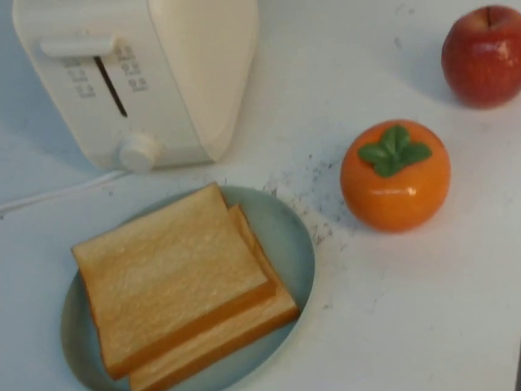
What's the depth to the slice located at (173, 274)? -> 38.8 centimetres
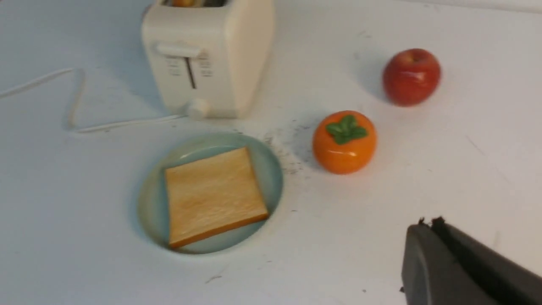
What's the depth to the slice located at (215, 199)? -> 46.0 centimetres
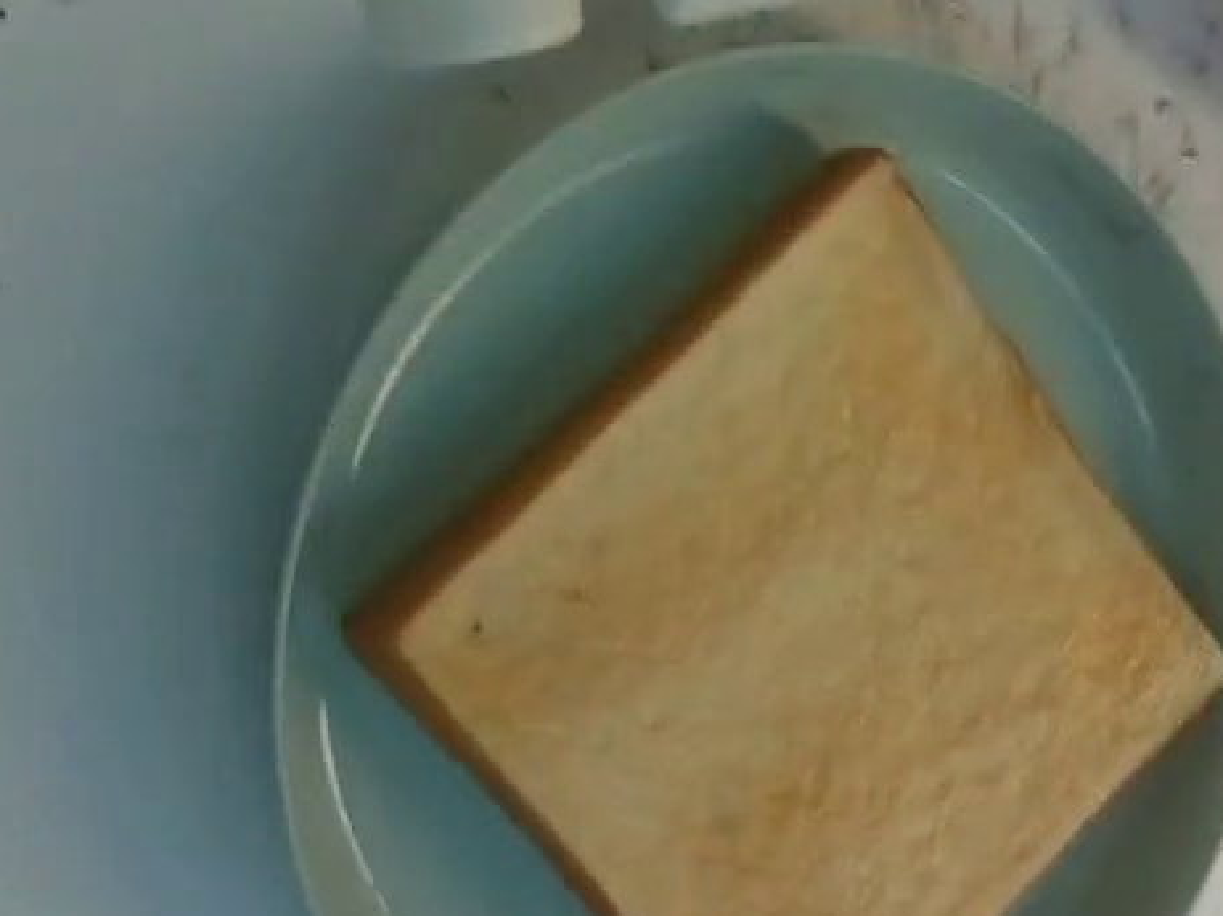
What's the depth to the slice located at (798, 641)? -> 37.0 centimetres
